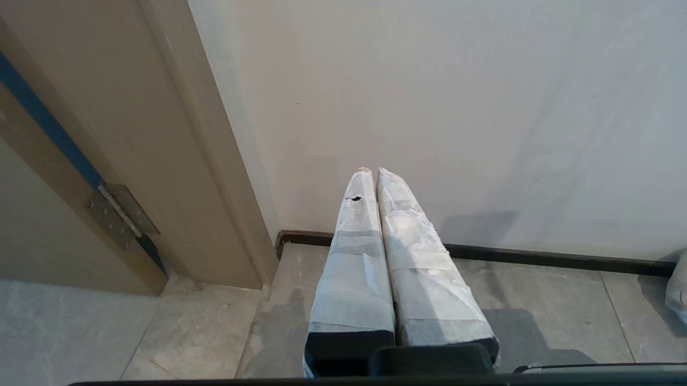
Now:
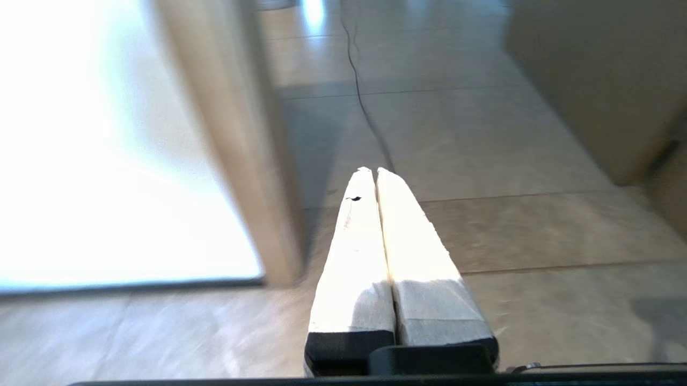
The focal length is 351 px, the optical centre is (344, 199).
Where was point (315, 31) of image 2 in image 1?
hidden
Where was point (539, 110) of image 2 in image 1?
hidden
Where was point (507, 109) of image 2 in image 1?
hidden
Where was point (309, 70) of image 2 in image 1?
hidden
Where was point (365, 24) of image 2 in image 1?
hidden
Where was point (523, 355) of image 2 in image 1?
out of view
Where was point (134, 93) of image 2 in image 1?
out of view
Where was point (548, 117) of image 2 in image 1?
hidden
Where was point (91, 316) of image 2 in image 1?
out of view
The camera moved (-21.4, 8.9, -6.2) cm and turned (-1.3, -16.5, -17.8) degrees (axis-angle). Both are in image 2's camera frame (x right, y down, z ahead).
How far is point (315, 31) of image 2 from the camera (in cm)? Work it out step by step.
In image 1: hidden, so can't triangulate
Depth ~ 200.5 cm
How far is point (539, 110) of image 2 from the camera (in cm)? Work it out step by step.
In image 1: hidden, so can't triangulate
Depth ~ 136.1 cm
